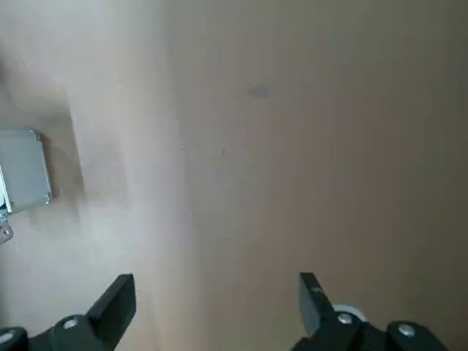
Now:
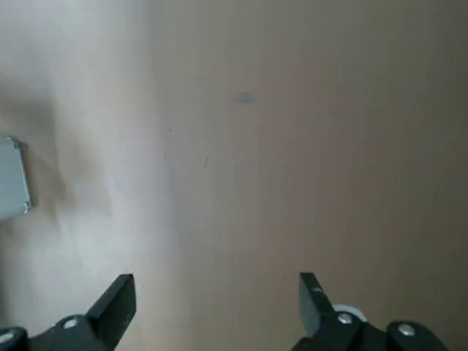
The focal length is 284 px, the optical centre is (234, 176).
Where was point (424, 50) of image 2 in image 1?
[443, 45]
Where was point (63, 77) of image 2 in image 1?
[84, 71]
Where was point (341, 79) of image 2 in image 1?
[357, 75]
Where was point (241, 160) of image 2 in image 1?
[256, 155]
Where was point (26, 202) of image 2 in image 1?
[48, 193]
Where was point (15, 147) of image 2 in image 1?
[38, 139]
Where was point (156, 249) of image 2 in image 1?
[172, 241]
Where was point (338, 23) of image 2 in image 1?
[356, 19]
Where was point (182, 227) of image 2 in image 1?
[197, 220]
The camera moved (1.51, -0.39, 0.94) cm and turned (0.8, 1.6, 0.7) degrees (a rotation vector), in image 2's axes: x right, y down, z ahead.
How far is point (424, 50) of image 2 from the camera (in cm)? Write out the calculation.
Match in image 1: (443, 45)
Lens distortion: small
Corrected for the turn = (443, 45) rotated by (-0.8, -1.6, -0.7) degrees = (428, 50)
Shift in x = 428 - 424 = 4 px, too small to triangulate
Depth by eye ≈ 53.7 cm
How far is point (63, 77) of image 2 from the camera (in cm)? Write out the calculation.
Match in image 1: (84, 71)
Lens distortion: small
Corrected for the turn = (84, 71) rotated by (-0.8, -1.6, -0.7) degrees = (73, 76)
Shift in x = 73 - 63 = 10 px
Pixels from centre = 73 - 234 = -161 px
Depth = (focal length × move right - pixels from centre × move ahead) / shift = (284 × 1.51 - (-161) × 0.94) / 10 = (428.84 - (-151.34)) / 10 = 580.18 / 10 = 58.0 cm
